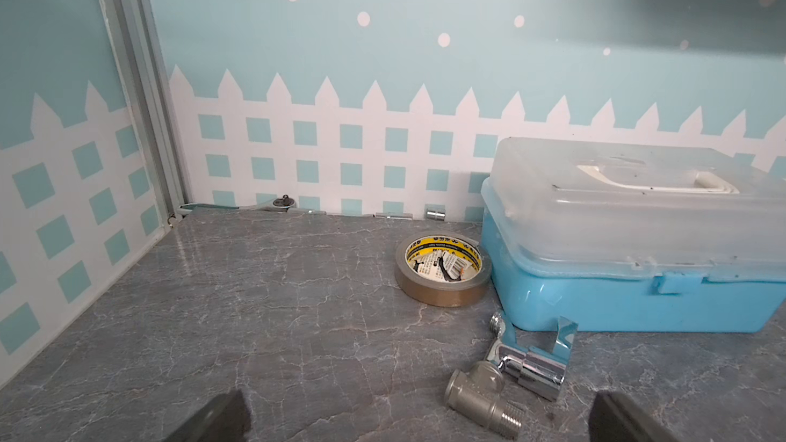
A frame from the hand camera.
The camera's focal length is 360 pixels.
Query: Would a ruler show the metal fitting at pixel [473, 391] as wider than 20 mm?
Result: Yes
